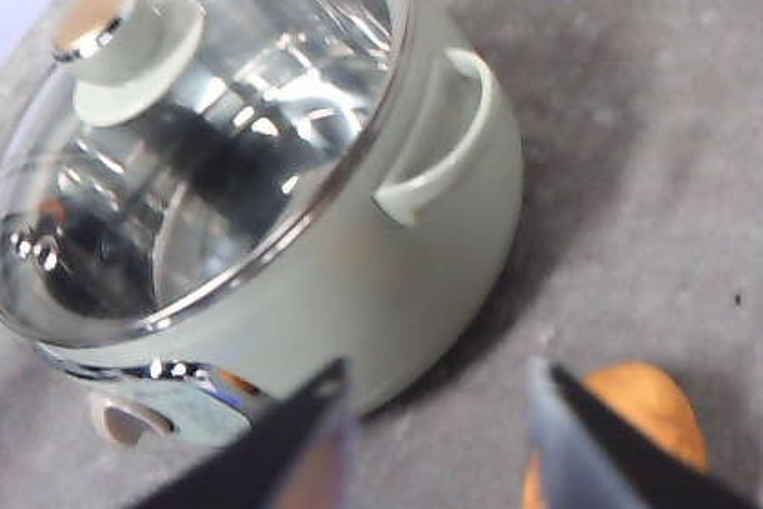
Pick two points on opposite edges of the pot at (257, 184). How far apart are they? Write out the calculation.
Actual span ≈ 22.1 cm
Opposite edges: (43, 353), (453, 22)
Span in pixels = √((453 - 43)² + (353 - 22)²) = 527 px
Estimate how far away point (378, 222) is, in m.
0.317
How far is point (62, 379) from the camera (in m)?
0.535
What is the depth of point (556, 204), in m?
0.423
